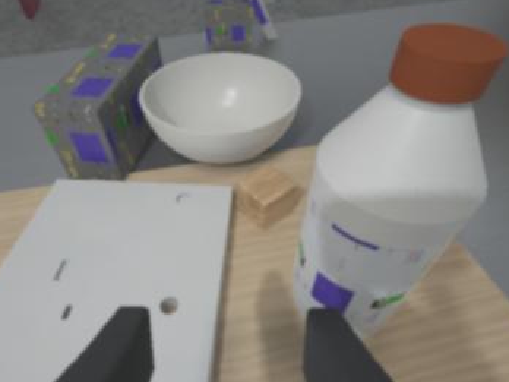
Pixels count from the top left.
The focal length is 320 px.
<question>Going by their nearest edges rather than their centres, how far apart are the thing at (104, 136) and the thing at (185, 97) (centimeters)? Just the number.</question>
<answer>0.8</answer>
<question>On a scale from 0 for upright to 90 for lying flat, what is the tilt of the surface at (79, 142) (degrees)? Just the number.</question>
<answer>0</answer>
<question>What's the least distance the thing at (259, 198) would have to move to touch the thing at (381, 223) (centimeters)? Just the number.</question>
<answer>3.7</answer>
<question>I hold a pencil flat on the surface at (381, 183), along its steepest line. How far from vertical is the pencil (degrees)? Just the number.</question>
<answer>32</answer>
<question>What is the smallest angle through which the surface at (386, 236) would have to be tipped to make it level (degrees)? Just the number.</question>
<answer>90</answer>
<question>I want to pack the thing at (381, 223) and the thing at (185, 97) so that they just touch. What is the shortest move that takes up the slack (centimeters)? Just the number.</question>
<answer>8.4</answer>
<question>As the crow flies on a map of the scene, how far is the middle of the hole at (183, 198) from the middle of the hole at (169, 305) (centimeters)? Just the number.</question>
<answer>9.2</answer>
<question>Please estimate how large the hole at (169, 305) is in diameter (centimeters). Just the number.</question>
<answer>1.2</answer>
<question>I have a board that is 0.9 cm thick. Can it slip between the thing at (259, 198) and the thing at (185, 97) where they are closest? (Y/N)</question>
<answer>Y</answer>
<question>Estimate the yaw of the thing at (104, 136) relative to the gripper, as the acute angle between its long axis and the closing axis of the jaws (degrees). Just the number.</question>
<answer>81</answer>
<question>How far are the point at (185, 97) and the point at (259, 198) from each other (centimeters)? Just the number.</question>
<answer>17.2</answer>
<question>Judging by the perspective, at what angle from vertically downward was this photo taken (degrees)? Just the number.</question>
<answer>45</answer>
